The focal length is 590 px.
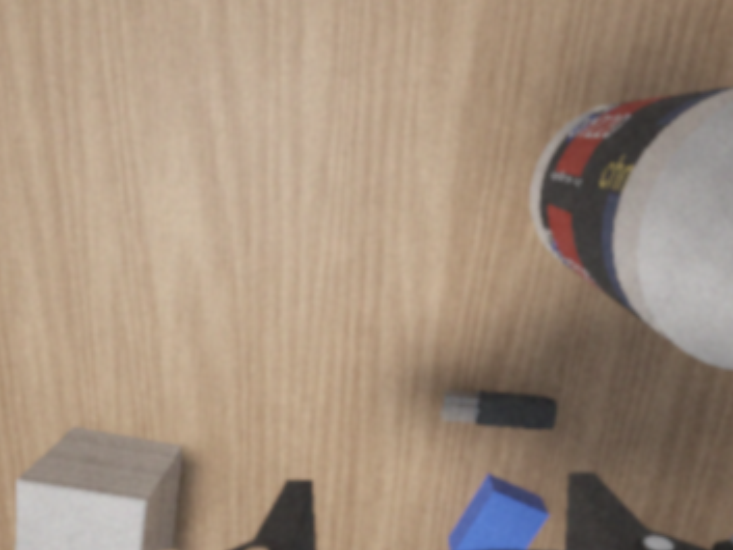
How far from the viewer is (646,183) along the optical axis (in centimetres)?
13.3

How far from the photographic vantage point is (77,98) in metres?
0.23

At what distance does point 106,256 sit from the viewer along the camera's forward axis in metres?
0.25

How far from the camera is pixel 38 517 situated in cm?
22.5

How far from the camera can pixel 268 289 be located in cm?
24.8

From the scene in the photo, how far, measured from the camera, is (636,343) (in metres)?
0.25

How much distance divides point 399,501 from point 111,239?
6.70 inches

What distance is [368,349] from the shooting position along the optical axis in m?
0.25

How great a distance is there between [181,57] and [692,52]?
18.9cm

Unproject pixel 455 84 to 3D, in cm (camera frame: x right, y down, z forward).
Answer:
(3.4, -7.0, 22.8)

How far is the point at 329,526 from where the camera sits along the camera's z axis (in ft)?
0.90

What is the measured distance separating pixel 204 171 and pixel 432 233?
0.09m

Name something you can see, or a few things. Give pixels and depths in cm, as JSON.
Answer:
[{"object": "plug", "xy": [499, 409], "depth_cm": 24.4}, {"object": "block", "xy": [499, 517], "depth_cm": 25.2}]

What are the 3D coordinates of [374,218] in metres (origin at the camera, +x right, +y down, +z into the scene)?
(0.004, -0.021, 0.240)
